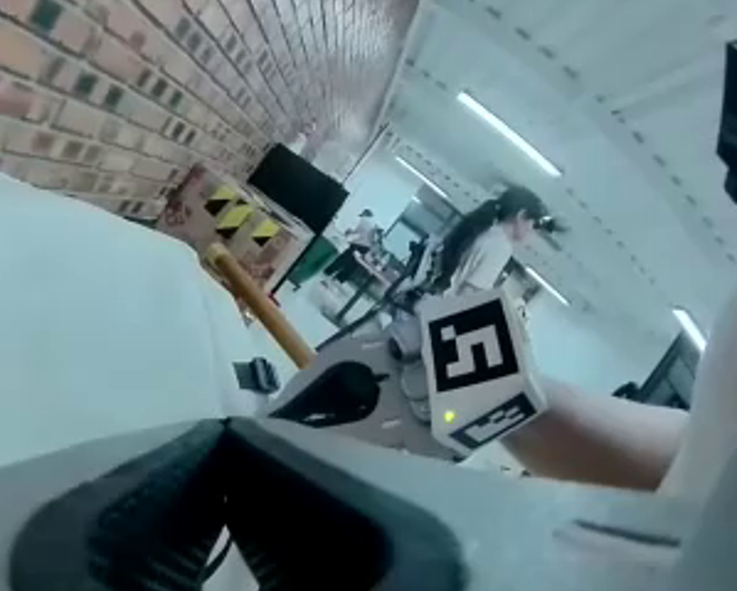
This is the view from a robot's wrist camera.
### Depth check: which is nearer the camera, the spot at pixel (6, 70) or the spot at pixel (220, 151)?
The spot at pixel (6, 70)

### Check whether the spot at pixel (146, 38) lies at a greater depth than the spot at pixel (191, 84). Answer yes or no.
No

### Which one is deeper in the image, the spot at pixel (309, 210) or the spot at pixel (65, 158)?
The spot at pixel (309, 210)

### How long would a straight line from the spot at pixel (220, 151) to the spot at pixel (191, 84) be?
42.4 centimetres

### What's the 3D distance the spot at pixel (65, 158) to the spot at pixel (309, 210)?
120.8 centimetres

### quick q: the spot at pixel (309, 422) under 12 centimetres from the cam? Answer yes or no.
No

